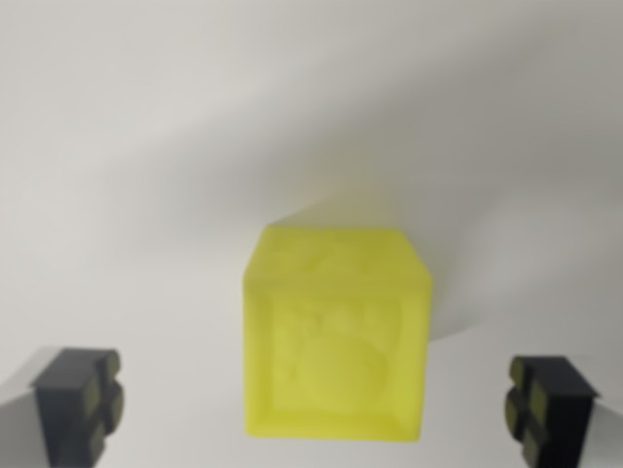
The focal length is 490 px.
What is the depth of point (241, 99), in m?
0.176
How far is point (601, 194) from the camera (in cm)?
18.6
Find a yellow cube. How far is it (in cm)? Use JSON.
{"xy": [338, 297], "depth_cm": 14.1}
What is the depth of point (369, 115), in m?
0.178
